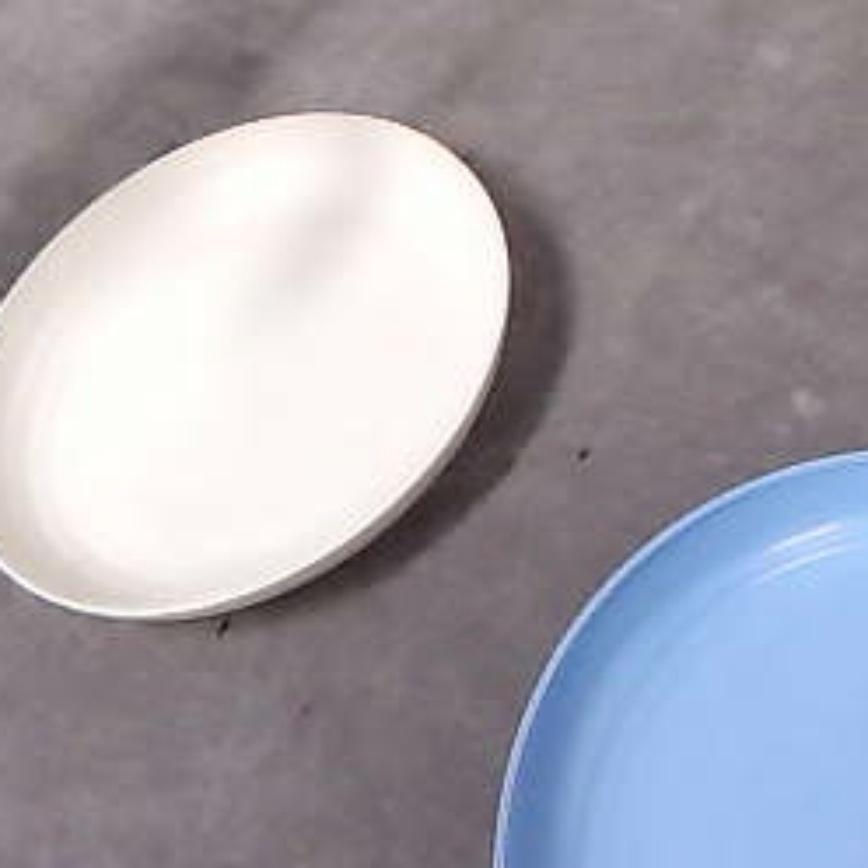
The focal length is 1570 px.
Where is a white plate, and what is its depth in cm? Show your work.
Position in the image: (236, 365)
Endpoints: (17, 584), (450, 151)
Size in pixels = sqrt((450 - 17)**2 + (584 - 151)**2) = 612 px
True size ~ 19.9 cm
Depth = focal length * true size / size in pixels = 1570 * 19.9 / 612 = 51.1 cm
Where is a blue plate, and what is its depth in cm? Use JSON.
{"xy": [796, 834], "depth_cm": 38.1}
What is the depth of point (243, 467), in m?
0.514
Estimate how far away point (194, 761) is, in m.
0.457
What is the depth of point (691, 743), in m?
0.401
